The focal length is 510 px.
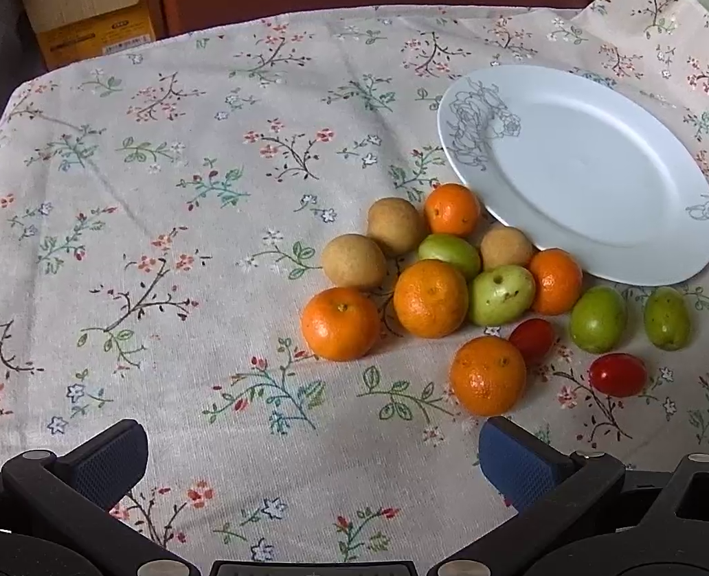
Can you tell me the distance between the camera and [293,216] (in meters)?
0.274

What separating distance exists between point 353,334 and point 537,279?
0.299ft

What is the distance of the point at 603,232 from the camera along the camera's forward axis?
0.918 ft

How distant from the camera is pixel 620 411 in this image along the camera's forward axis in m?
0.220

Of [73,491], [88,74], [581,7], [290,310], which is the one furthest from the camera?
[581,7]

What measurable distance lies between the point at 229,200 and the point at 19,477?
0.714 ft

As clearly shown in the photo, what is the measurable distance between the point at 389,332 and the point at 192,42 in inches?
11.21

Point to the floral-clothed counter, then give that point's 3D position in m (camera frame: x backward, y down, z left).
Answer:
(177, 238), at (-0.260, -0.027, 0.093)

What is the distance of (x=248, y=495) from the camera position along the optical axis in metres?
0.189

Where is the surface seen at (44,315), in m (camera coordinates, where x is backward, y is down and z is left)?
(-0.225, 0.013, 0.156)

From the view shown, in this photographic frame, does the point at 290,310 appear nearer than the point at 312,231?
Yes

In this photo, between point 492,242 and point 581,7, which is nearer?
point 492,242

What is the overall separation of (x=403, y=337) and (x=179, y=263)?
118mm

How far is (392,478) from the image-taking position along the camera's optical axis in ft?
0.651

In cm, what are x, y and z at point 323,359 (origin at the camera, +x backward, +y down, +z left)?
(-22.6, 3.2, 1.4)

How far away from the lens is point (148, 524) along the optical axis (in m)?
0.176

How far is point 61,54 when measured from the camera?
45.3cm

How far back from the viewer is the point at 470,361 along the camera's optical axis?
206 mm
